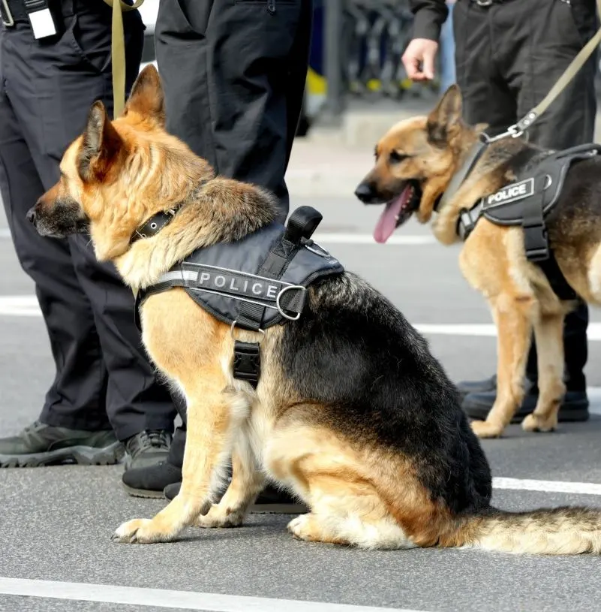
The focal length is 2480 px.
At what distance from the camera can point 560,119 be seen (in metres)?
11.5

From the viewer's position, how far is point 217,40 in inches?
333

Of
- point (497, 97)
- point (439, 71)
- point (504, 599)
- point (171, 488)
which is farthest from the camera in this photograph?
point (439, 71)

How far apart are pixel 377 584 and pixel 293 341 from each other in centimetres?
88

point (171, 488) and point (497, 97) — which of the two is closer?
point (171, 488)

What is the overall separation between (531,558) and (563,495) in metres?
1.63

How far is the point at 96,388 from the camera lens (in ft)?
32.2

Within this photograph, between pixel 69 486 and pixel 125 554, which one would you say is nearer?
pixel 125 554

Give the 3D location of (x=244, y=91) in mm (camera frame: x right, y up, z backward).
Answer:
(-193, 745, -8641)

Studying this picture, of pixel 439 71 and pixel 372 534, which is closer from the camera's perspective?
pixel 372 534

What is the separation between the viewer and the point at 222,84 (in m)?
8.55

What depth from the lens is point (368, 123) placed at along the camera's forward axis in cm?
3297

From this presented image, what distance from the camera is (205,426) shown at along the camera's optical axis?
7523 millimetres

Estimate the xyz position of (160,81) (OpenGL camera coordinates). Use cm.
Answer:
(-47, 76, -844)

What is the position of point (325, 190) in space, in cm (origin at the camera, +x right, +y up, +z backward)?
(27, 126, -2708)

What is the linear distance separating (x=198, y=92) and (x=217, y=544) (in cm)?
168

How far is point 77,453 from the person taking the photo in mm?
9703

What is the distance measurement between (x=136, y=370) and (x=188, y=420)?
1.72 m

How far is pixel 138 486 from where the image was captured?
8812mm

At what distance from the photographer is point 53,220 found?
7.96m

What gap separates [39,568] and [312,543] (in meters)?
0.92

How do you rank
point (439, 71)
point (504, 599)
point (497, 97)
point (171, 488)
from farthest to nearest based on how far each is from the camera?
point (439, 71), point (497, 97), point (171, 488), point (504, 599)

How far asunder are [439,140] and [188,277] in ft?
14.2
